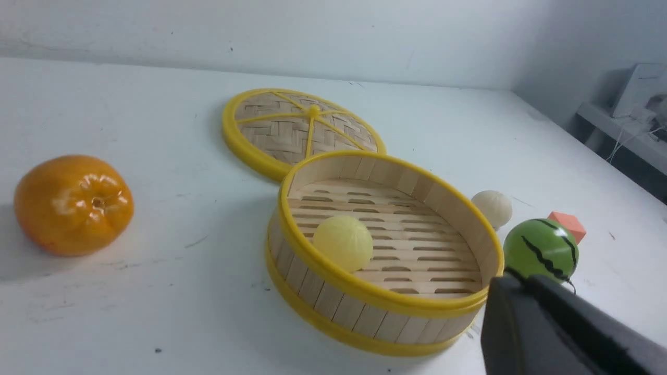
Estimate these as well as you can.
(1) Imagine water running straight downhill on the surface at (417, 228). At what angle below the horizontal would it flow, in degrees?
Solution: Approximately 2 deg
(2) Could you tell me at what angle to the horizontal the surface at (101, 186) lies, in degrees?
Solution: Approximately 46 deg
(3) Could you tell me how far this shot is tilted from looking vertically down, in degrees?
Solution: Approximately 57 deg
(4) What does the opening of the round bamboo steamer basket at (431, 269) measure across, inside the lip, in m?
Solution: Approximately 0.205m
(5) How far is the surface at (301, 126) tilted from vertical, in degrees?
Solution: Approximately 79 deg
